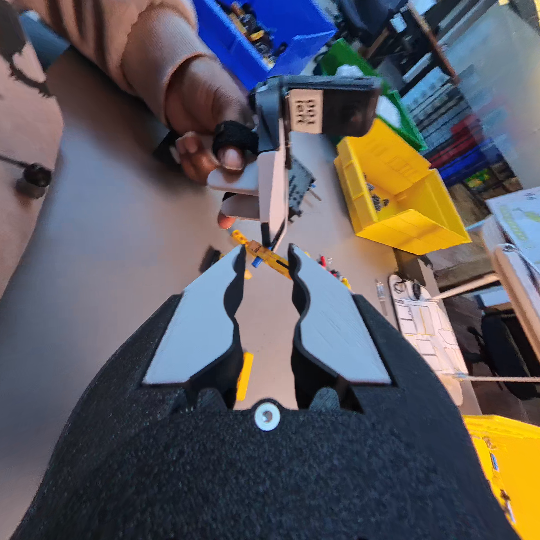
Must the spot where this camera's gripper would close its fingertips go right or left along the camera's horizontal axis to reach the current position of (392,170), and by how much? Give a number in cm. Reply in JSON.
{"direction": "right", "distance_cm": 29.5}

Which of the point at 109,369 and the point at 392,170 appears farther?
the point at 392,170

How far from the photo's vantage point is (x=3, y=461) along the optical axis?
12.0cm

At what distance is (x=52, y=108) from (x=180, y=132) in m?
0.09

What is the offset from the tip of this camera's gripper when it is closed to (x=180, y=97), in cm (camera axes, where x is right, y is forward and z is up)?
(-8.2, 5.5, 14.3)

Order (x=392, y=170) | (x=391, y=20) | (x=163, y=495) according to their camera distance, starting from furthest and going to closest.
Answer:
(x=391, y=20) > (x=392, y=170) > (x=163, y=495)

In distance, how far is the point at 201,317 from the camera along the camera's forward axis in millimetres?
83

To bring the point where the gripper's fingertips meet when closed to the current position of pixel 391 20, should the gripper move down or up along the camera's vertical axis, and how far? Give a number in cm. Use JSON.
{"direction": "up", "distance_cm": 305.4}

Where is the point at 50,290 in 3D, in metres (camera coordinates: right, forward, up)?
(-0.151, 0.156, -0.014)

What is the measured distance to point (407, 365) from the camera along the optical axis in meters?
0.07

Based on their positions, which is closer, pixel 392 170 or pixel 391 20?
pixel 392 170

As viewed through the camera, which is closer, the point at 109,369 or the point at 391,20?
the point at 109,369

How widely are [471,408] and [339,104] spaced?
56.6cm

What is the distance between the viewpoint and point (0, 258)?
0.13 metres

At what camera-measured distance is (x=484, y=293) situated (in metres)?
3.03

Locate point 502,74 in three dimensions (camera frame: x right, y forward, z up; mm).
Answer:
(3636, 3540, 3056)

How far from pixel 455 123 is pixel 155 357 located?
5.91m

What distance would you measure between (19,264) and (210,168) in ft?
0.51

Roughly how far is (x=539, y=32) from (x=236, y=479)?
6198 mm

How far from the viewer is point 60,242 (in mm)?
169

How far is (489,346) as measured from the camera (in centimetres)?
150.3

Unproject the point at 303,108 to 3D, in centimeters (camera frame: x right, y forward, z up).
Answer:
(3.2, 21.9, 15.6)

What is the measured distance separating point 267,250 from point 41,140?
0.18 m

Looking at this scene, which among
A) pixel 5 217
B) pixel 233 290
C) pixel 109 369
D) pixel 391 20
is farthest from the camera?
pixel 391 20

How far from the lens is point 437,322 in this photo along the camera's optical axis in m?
0.43

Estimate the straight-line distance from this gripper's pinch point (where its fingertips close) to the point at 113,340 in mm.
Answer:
132

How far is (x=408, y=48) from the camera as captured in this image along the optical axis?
3.05 meters
